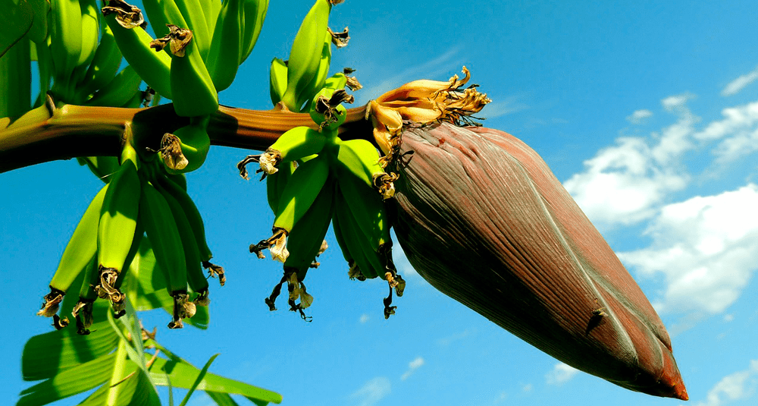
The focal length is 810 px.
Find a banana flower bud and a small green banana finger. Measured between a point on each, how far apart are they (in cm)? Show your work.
Banana flower bud: at (525, 254), depth ~ 55.1 cm
Small green banana finger: at (167, 250), depth ~ 58.4 cm
Offset in the image plane ~ 25.2 cm
Depth offset = 58.4 - 55.1 = 3.3 cm
Distance = sqrt(offset in the image plane**2 + depth offset**2) = sqrt(25.2**2 + 3.3**2) = 25.4 cm
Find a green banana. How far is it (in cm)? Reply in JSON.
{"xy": [118, 225], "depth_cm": 56.3}
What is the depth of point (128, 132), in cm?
57.2
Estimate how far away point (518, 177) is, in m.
0.574
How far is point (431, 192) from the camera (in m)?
0.568
